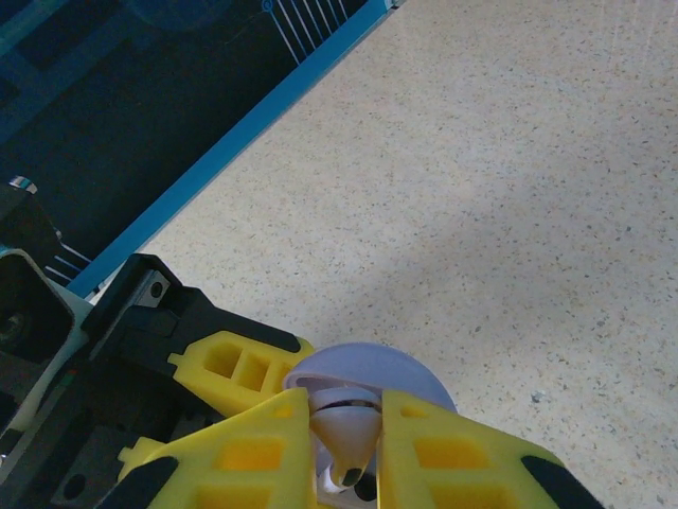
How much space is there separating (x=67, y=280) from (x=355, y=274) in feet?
1.449

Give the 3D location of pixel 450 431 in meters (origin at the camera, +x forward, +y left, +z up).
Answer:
(0.071, -0.019, -0.030)

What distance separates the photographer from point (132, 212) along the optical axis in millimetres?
599

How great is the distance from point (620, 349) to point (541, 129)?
0.223 metres

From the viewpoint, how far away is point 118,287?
0.145 meters

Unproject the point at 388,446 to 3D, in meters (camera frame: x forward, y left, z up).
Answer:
(0.066, -0.008, -0.030)

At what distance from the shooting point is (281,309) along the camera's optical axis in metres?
0.411

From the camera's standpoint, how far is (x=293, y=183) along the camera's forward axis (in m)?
0.496

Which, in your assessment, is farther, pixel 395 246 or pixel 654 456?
pixel 395 246

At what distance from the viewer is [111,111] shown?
0.517 metres

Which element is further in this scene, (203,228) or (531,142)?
(203,228)

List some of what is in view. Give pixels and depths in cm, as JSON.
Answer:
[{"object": "lilac earbud", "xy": [352, 421], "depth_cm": 8.2}]

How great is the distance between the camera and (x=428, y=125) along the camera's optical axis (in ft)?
1.520

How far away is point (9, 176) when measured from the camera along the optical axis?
482 mm

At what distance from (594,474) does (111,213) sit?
2.008 ft

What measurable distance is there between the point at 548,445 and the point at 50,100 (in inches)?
23.48

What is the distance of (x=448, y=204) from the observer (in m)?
0.400

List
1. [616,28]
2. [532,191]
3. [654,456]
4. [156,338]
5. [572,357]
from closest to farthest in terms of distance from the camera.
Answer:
[156,338] < [654,456] < [572,357] < [532,191] < [616,28]
